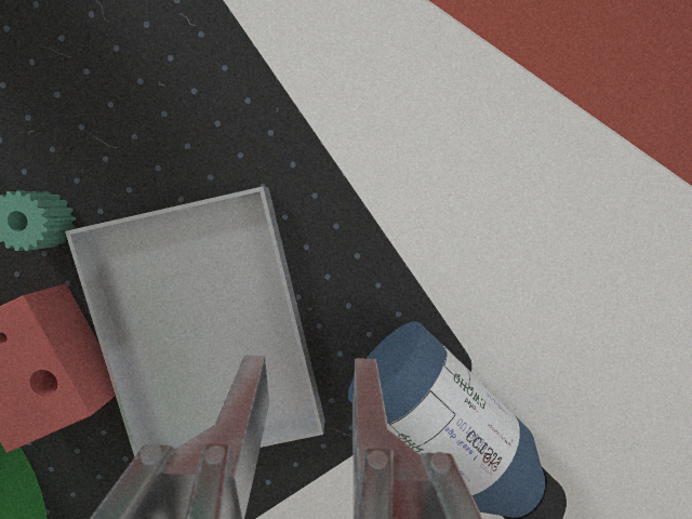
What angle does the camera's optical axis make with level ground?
About 83°.

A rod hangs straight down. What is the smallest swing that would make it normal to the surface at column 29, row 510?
About 86°.

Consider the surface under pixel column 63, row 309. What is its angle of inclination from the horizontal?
About 90°.

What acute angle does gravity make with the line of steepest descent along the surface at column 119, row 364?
About 1°.

